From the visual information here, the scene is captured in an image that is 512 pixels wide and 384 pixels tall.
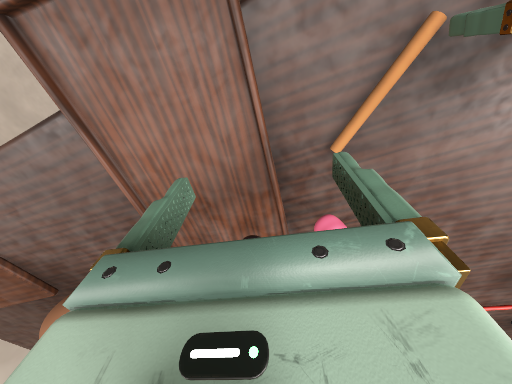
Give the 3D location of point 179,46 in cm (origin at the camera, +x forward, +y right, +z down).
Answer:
(27.2, -10.7, -20.4)

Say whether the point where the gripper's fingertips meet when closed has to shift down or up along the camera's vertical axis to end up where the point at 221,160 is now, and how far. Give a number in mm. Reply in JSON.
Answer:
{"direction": "up", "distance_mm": 48}

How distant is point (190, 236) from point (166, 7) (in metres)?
0.432

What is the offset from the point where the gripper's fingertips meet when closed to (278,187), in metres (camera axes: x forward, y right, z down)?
(0.230, 0.042, 0.003)

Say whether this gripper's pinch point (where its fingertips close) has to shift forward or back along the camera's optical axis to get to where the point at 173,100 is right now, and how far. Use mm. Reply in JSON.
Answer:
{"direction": "forward", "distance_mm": 161}

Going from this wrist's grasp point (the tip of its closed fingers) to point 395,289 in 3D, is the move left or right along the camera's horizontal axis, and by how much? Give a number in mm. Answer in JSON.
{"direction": "right", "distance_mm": 31}

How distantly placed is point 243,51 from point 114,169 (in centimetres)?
32.4

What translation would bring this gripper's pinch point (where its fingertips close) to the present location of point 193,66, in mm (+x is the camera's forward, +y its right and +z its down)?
(133, -94, -172)

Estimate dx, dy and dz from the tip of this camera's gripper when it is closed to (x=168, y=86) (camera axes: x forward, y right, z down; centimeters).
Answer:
(15.0, -13.8, -15.2)

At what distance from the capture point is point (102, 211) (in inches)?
18.88

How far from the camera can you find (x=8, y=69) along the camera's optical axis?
3.384 ft

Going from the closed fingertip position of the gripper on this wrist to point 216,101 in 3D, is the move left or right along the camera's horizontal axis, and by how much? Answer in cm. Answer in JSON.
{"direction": "left", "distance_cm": 6.5}

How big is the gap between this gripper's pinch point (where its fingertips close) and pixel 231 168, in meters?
0.234

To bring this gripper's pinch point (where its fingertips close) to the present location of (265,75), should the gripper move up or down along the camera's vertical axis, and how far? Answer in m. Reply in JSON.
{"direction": "up", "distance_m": 0.166}

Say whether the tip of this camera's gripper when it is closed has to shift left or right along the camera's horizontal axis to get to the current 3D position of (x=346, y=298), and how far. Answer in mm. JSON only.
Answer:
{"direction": "right", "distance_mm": 19}

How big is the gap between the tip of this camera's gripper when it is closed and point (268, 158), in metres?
0.197

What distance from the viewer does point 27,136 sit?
376mm

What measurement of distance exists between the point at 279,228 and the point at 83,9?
0.479 meters

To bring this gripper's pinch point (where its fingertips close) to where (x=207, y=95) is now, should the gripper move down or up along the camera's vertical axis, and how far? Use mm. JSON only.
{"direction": "up", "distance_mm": 140}

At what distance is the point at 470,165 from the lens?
36.1 cm
